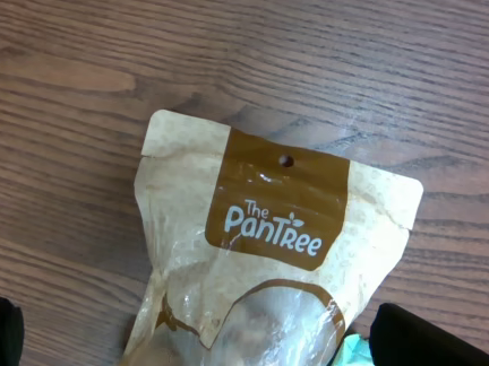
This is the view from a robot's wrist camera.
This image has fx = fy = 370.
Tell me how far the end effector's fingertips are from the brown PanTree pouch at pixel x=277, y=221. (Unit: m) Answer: 0.099 m
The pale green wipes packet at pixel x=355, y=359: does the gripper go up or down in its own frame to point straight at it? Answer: down
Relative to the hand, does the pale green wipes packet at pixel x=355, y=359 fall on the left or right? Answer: right
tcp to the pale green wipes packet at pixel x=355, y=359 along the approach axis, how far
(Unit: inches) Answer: 2.8 in
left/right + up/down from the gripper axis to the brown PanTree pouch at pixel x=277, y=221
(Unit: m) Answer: right 0.043 m; down 0.022 m
